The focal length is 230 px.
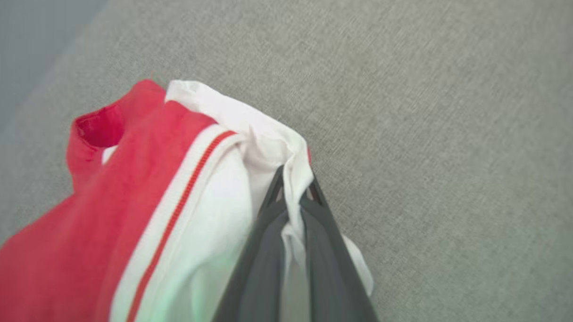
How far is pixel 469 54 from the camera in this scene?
140 mm

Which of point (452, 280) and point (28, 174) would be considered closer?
point (452, 280)

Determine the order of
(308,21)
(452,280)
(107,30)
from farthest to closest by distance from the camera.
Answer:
(107,30), (308,21), (452,280)

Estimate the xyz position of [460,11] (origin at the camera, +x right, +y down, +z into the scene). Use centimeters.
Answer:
(11.6, -10.0, 14.4)

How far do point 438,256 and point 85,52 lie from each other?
0.937 feet

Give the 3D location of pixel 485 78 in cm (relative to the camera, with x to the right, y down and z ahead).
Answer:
(12.5, -5.2, 13.8)

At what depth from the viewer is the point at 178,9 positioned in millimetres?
164

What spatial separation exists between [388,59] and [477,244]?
12.3cm

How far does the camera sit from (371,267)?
130 millimetres

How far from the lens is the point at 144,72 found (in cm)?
15.7

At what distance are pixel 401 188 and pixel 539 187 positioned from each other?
8.7cm

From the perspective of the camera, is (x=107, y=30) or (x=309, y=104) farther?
(x=107, y=30)

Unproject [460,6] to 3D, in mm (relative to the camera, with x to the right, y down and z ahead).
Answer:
(116, -103, 145)

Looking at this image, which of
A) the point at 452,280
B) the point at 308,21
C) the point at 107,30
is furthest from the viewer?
the point at 107,30

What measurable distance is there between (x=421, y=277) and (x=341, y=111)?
0.106 metres

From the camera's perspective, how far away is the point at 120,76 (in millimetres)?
159

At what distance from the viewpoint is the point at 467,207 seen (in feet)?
0.432

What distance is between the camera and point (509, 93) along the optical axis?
5.40 inches

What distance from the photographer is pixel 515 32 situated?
0.464 ft

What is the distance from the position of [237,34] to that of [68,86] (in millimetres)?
138

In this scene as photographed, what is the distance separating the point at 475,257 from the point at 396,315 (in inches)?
2.23

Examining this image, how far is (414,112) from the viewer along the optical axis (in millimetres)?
138
